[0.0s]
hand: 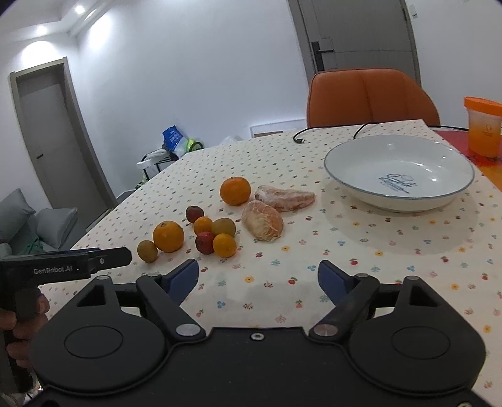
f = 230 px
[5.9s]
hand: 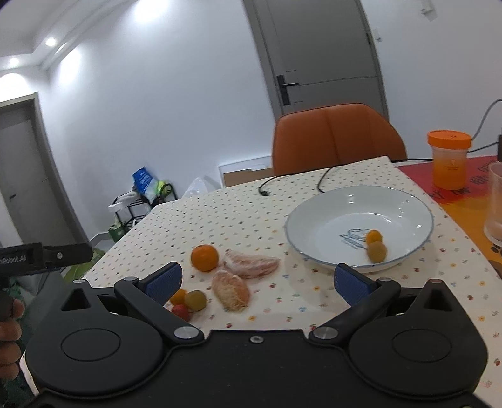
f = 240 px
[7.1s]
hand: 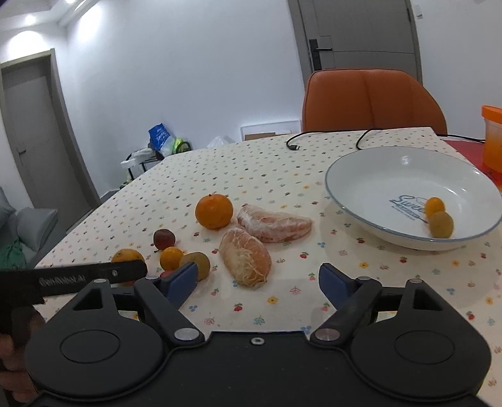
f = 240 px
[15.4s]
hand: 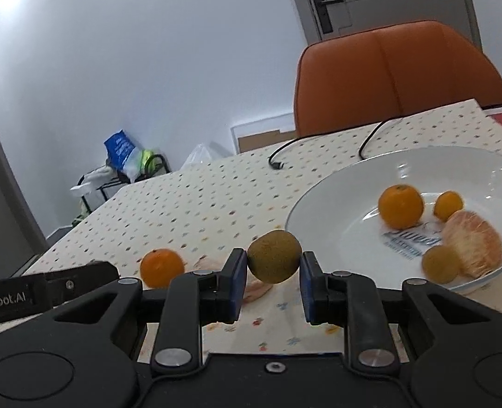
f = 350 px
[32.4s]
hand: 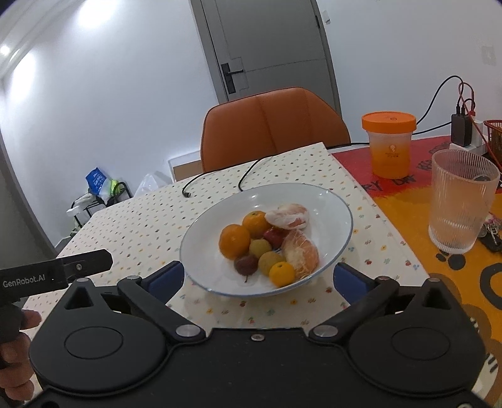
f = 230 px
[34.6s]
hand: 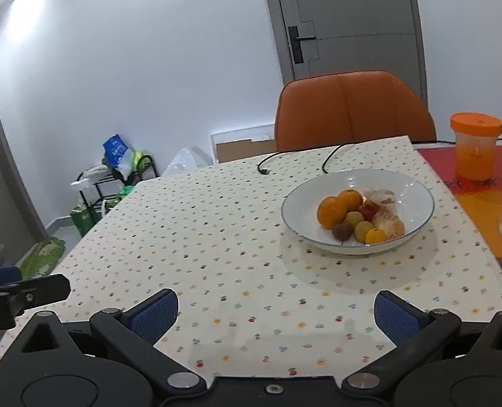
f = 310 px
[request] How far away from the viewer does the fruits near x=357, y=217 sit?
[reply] Approximately 37.8 cm
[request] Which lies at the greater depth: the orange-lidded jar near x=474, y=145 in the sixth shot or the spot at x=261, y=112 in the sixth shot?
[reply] The spot at x=261, y=112 in the sixth shot
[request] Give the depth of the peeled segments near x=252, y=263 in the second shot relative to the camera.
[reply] Approximately 30.0 cm
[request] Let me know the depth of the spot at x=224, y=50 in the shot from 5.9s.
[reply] Approximately 153.5 cm
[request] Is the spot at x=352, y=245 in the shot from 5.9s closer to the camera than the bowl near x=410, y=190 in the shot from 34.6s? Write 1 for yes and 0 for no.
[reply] 1
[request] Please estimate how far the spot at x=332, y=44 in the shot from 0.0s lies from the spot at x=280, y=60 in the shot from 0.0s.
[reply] Approximately 41.3 cm
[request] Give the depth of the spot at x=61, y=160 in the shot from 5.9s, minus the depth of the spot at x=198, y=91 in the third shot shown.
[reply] 35.2 cm
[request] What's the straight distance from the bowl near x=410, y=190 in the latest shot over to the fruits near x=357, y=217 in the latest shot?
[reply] Approximately 10.6 cm
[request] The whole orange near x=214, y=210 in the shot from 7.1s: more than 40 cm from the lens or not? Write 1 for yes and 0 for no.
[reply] 0
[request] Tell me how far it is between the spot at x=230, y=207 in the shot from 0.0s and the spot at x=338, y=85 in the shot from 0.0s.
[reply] Approximately 58.7 cm
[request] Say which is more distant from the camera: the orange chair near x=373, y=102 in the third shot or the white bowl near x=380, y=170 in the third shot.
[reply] The orange chair
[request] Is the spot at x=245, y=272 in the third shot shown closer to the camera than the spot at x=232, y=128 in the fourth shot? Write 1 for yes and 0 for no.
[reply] 1
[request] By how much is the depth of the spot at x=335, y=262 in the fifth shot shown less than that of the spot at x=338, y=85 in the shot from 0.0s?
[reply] 40.6 cm
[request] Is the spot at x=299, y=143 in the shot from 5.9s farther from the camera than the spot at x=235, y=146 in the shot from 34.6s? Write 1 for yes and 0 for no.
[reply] 0
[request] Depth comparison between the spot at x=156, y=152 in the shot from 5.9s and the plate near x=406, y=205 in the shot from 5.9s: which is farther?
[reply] The spot at x=156, y=152 in the shot from 5.9s
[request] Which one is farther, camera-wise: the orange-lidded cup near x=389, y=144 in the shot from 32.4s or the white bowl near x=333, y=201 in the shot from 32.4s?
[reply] The orange-lidded cup
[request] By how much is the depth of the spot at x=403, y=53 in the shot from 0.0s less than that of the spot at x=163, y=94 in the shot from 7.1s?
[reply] 62.5 cm
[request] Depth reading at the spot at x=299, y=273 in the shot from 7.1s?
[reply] Approximately 18.8 cm
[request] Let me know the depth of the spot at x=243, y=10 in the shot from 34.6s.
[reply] Approximately 159.0 cm
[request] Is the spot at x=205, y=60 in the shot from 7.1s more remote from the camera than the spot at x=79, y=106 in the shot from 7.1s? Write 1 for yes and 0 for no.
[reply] 0
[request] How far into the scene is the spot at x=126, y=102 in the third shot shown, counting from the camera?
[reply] Approximately 191.8 cm
